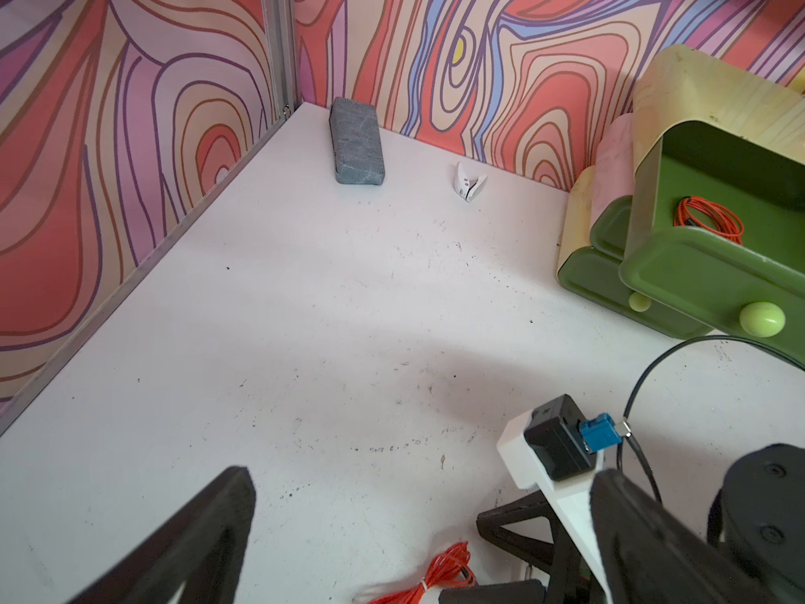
Question: Robot, how far forward along the gripper's axis is the round knob @ [761, 315] from your fingertips? I need it in cm. Digits only.
Answer: 14.4

Question: Is the round knob @ [761, 315] rightward of where the gripper currently is?
Answer: yes

